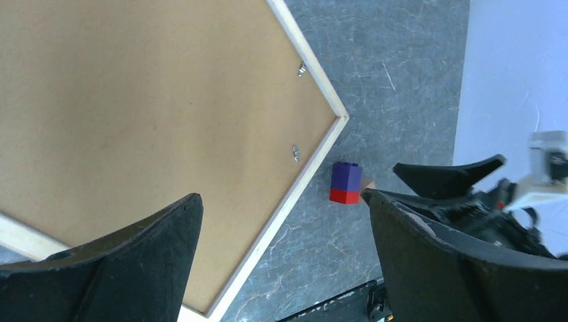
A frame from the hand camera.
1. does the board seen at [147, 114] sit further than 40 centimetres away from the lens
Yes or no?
no
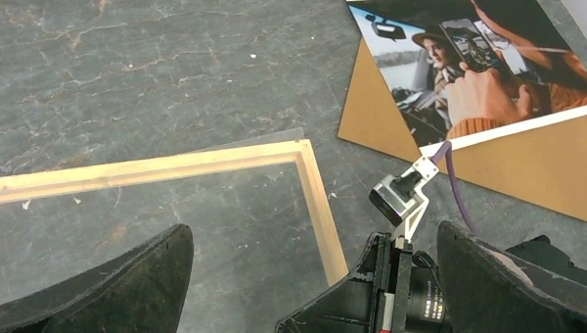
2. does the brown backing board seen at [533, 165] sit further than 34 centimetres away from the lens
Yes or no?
yes
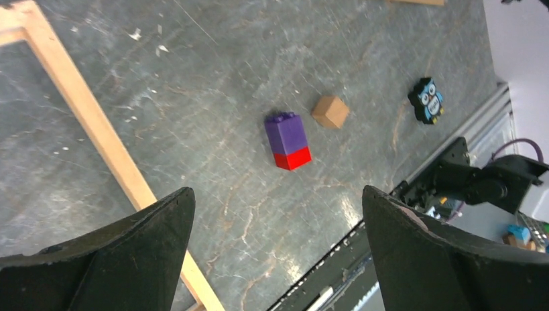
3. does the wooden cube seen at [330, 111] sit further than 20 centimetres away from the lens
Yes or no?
yes
